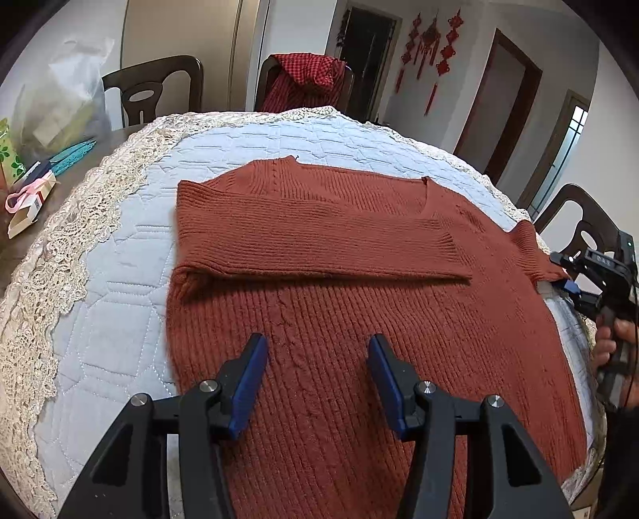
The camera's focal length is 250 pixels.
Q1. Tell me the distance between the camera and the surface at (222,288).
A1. 134 millimeters

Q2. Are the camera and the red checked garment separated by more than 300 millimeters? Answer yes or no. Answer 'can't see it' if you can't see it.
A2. Yes

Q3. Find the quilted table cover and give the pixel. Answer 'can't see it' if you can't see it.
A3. (119,288)

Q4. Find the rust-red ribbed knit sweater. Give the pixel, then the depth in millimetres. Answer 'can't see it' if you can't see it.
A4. (359,319), 138 millimeters

